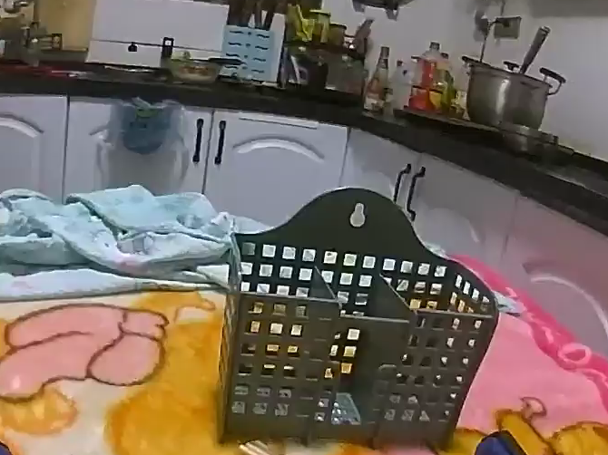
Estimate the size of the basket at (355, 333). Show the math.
True size ≈ 17.6 cm
Edges: (357, 442), (364, 190)
Size in pixels = √((364 − 357)² + (442 − 190)²) = 252 px
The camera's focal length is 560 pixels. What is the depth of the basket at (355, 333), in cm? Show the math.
Depth = focal length × true size / size in pixels = 560 × 17.6 / 252 = 39.1 cm
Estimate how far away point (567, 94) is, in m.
1.356
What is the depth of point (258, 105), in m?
1.534
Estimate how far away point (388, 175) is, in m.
1.362
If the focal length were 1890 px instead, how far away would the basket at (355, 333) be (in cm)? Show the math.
Depth = focal length × true size / size in pixels = 1890 × 17.6 / 252 = 132.0 cm
